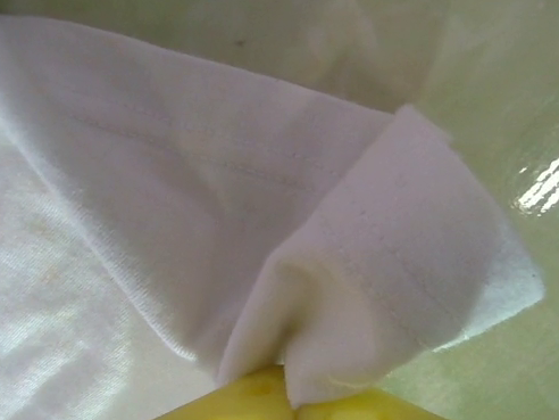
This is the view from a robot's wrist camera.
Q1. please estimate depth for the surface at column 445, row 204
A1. It's 79 millimeters away.

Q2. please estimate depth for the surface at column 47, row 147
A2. It's 98 millimeters away.

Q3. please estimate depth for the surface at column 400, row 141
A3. It's 84 millimeters away.

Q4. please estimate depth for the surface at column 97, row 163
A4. It's 99 millimeters away.

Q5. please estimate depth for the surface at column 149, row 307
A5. It's 106 millimeters away.

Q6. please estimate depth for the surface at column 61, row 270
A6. It's 120 millimeters away.

